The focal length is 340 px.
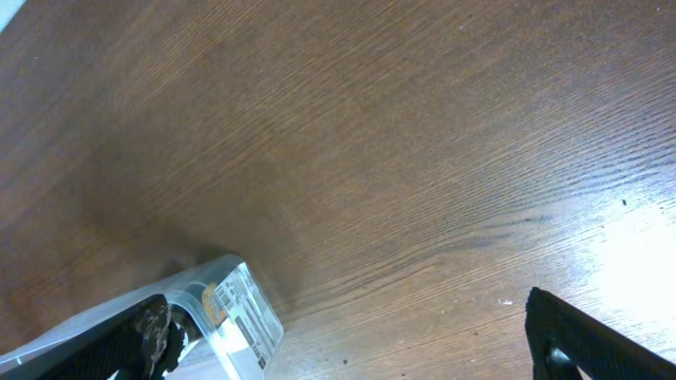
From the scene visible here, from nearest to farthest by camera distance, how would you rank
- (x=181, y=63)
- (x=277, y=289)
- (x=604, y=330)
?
(x=604, y=330)
(x=181, y=63)
(x=277, y=289)

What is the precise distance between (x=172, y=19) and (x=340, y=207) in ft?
0.749

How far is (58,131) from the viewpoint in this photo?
372mm

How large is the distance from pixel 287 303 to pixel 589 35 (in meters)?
0.348

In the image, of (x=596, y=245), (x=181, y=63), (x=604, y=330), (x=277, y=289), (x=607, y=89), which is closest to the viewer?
(x=604, y=330)

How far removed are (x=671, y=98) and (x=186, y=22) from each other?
38.5 cm

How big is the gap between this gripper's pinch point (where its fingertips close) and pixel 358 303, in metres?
0.262

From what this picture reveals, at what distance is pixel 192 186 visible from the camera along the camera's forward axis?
1.148ft

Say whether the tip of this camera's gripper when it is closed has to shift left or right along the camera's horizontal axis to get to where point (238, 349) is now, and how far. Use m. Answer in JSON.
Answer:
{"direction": "left", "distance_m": 0.084}

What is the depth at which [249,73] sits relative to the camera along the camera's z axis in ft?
0.996

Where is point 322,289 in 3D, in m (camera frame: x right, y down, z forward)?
(-0.012, 0.103, 0.349)

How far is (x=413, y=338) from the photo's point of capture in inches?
13.40

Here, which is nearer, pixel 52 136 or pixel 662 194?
pixel 662 194

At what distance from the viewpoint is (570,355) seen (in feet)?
0.234

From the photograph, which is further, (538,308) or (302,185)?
(302,185)

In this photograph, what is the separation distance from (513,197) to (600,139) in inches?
2.89

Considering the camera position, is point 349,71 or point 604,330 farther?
point 349,71

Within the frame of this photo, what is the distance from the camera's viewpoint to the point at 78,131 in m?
0.365

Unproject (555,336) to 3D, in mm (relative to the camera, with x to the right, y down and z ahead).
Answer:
(49, 33, 75)

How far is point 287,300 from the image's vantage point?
36.3 cm

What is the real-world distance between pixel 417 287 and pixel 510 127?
16.4 cm

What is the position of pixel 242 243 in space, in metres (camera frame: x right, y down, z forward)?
(-0.096, 0.057, 0.355)

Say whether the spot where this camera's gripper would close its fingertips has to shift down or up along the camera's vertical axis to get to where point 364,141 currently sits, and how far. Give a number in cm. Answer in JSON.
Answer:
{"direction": "up", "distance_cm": 7.5}

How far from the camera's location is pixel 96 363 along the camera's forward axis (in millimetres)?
65

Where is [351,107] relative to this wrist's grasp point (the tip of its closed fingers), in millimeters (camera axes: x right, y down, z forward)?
(14, -104, 196)

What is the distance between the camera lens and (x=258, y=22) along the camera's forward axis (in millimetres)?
290

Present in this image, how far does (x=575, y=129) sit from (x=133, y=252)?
1.487 feet
